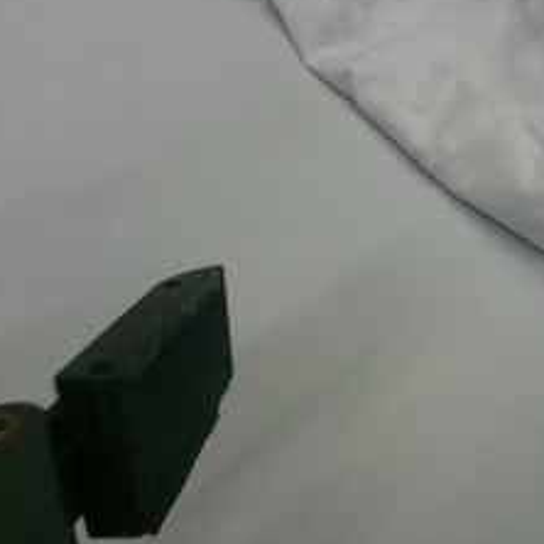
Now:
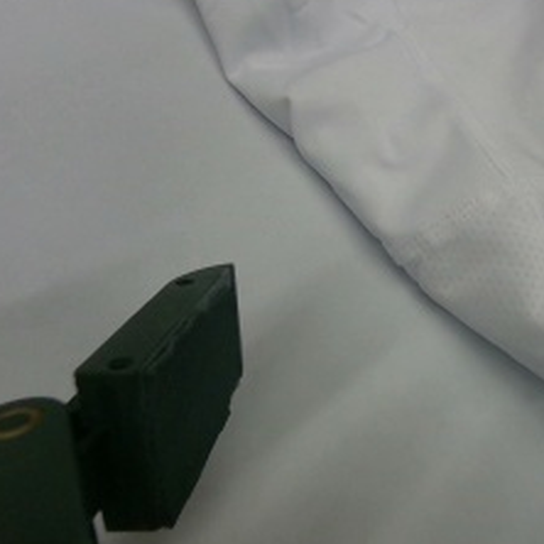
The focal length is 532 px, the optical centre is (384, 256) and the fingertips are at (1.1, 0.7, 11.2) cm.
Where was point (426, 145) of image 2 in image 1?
[442, 94]
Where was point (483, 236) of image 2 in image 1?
[485, 143]
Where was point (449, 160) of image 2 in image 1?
[458, 102]
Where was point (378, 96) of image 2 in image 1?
[408, 67]
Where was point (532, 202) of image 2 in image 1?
[516, 120]
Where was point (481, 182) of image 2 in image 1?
[480, 112]
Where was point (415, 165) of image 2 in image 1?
[435, 106]
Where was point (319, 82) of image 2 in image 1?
[368, 59]
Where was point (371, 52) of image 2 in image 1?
[400, 42]
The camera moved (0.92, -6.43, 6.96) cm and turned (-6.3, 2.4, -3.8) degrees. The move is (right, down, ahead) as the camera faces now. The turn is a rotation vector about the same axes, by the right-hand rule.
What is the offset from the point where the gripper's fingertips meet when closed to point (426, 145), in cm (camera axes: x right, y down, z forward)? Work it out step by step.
Same point in image 1: (442, 94)
Lens distortion: small
Corrected for the turn = (442, 94) rotated by (6.3, -2.4, 3.8) degrees = (434, 32)
Parallax in y = 32 - 145 = -113 px
Pixels from centre = 32 - 256 = -224 px
Depth = (focal length × move down - pixels from centre × move ahead) / parallax = (532 × (-6.43) - (-224) × 6.96) / (-113) = (-3420.76 - (-1559.04)) / (-113) = -1861.72 / (-113) = 16.5 cm
Right of the camera = (x - centre x) × depth / focal length = (426 - 384) × 16.5 / 532 = 1.3 cm
Down from the camera = (y - centre y) × depth / focal length = (145 - 256) × 16.5 / 532 = -3.4 cm
From the fingertips = (right, down, depth) - fingertips = (1.3, -3.4, 16.5) - (1.1, 0.7, 11.2) = (0.2, -4.1, 5.3) cm
Would closing now pinch that exact spot? no
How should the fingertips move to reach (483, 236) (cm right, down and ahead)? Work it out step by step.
Same point in image 1: (485, 143)
Lens distortion: small
Corrected for the turn = (485, 143) rotated by (6.3, -2.4, 3.8) degrees = (474, 88)
Parallax in y = 88 - 236 = -148 px
Pixels from centre = 88 - 256 = -168 px
Depth = (focal length × move down - pixels from centre × move ahead) / parallax = (532 × (-6.43) - (-168) × 6.96) / (-148) = (-3420.76 - (-1169.28)) / (-148) = -2251.48 / (-148) = 15.2 cm
Right of the camera = (x - centre x) × depth / focal length = (483 - 384) × 15.2 / 532 = 2.8 cm
Down from the camera = (y - centre y) × depth / focal length = (236 - 256) × 15.2 / 532 = -0.6 cm
From the fingertips = (right, down, depth) - fingertips = (2.8, -0.6, 15.2) - (1.1, 0.7, 11.2) = (1.7, -1.3, 4.0) cm
Would closing now pinch that exact spot? no
